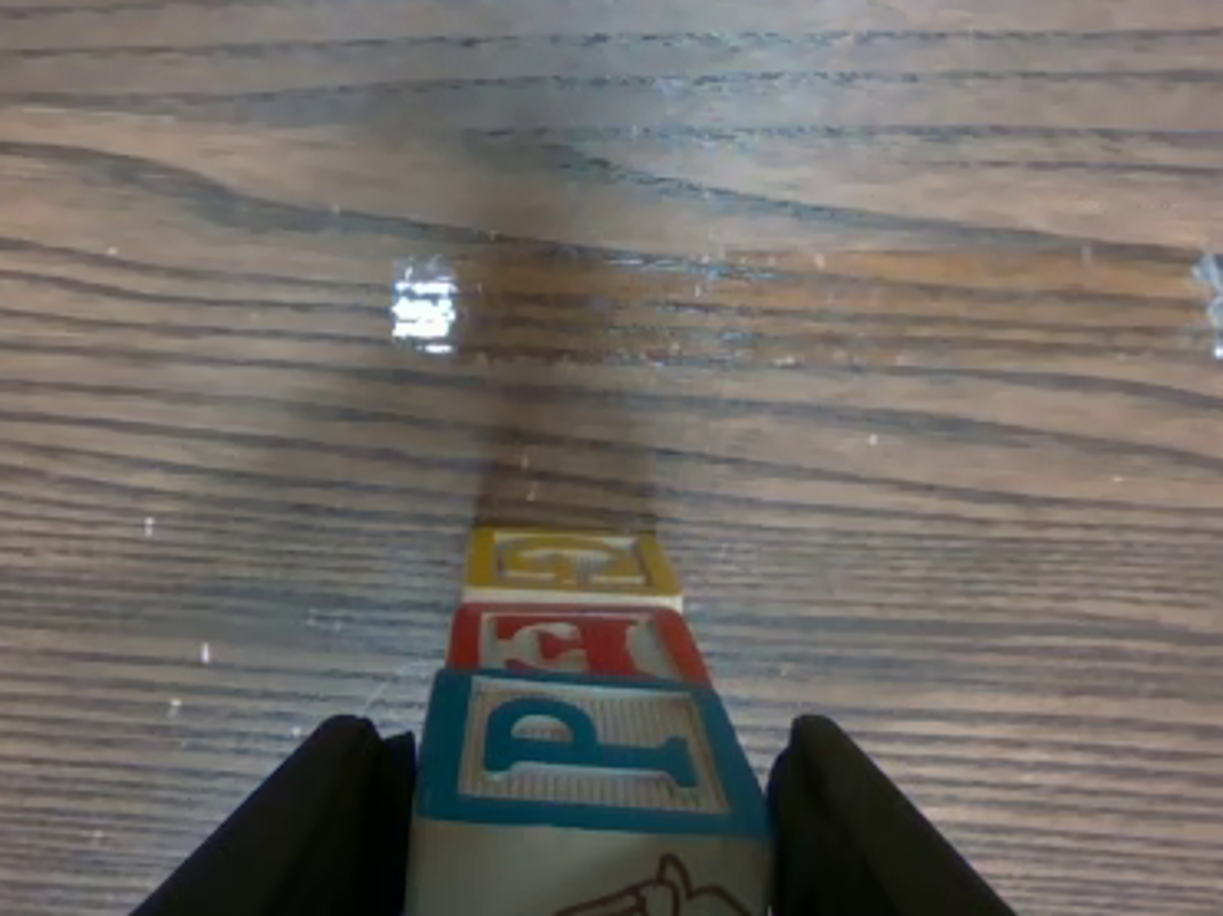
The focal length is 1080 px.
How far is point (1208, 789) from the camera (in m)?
0.183
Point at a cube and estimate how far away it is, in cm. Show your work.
Location: (591, 822)
Edge pixels: (414, 829), (769, 851)
Size in the image = sqrt((769 - 414)**2 + (851 - 829)**2) = 356 px
Physical size ~ 2.9 cm
Depth = focal length * physical size / size in the image = 1080 * 2.9 / 356 = 8.8 cm
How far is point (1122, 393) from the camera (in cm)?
17.1
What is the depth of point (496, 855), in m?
0.084
